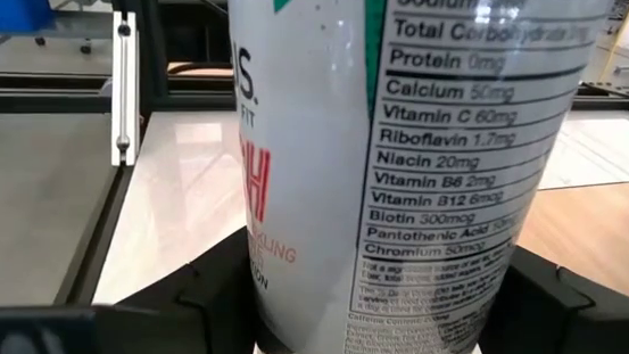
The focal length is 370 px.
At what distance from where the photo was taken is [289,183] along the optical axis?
0.059 metres

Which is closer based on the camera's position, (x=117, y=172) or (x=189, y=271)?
(x=189, y=271)

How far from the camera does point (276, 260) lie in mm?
68

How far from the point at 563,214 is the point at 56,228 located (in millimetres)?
366

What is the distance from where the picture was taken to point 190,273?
71mm

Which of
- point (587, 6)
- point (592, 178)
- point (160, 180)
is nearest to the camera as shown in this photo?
point (587, 6)

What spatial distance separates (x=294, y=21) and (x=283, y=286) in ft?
0.152

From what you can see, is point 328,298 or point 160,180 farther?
point 160,180

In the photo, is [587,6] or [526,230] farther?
[526,230]

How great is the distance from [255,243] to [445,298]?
3.7 centimetres

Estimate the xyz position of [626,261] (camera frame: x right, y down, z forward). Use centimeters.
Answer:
(19.3, 5.2, 22.1)

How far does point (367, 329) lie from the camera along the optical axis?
0.215ft

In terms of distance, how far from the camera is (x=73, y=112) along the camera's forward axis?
41.1cm

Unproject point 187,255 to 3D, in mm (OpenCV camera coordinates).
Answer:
(-89, 55, 258)

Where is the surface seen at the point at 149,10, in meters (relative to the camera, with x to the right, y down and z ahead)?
(-0.169, -0.170, 0.377)

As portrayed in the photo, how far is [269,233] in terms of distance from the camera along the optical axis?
67mm

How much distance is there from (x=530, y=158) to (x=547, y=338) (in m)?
0.033

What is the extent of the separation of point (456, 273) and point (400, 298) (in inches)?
0.41

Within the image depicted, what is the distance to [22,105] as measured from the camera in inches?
15.81

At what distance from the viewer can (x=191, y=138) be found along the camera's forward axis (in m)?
0.395

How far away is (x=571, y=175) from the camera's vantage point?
0.406 m

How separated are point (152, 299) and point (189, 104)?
16.22 inches

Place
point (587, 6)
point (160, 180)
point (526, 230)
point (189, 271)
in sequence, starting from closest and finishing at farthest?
point (587, 6) < point (189, 271) < point (526, 230) < point (160, 180)
